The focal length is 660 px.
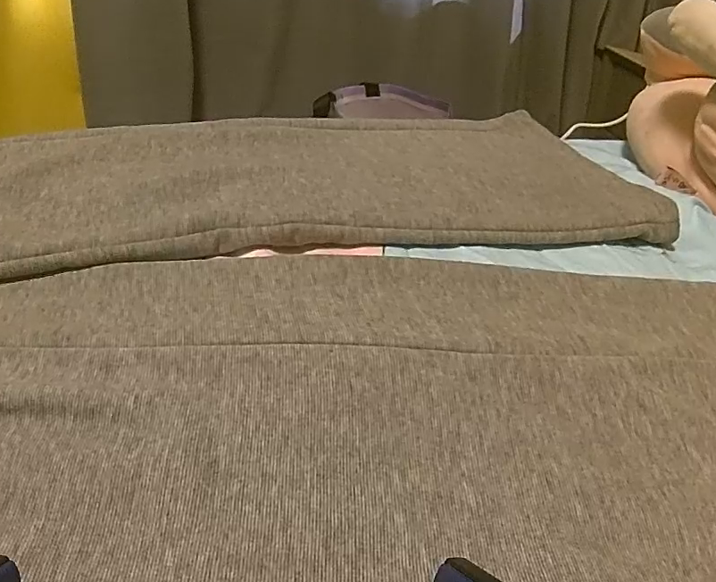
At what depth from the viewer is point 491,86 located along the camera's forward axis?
1.325 metres

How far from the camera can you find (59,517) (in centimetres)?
19.2

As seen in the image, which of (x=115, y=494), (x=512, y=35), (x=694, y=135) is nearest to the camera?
(x=115, y=494)

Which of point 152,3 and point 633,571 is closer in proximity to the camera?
point 633,571

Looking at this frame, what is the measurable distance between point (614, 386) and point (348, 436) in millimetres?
138

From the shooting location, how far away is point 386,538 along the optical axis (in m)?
0.209

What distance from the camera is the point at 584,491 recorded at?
241 millimetres

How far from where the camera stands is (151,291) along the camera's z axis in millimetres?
304

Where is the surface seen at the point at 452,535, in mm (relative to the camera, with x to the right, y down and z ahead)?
(34, 82, 214)

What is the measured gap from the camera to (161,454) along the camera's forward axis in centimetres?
21.9

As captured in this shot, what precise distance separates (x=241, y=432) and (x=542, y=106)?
1.295 metres

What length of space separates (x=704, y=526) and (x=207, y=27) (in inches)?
43.39

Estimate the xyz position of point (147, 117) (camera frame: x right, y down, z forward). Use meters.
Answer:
(-0.360, -0.320, 1.113)

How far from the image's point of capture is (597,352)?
31.9cm

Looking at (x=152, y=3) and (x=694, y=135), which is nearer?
(x=694, y=135)

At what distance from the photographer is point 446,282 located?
34.8 cm

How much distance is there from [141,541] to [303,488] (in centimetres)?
5.9

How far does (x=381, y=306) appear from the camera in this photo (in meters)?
0.320

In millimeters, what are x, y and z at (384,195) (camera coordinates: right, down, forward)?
(18, -63, 432)

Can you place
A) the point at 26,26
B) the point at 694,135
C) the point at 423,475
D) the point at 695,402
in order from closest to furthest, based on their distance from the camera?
the point at 423,475
the point at 695,402
the point at 694,135
the point at 26,26

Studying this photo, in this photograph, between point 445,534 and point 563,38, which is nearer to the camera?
point 445,534

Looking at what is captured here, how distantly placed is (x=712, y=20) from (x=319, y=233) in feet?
1.259

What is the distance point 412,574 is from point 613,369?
6.46 inches
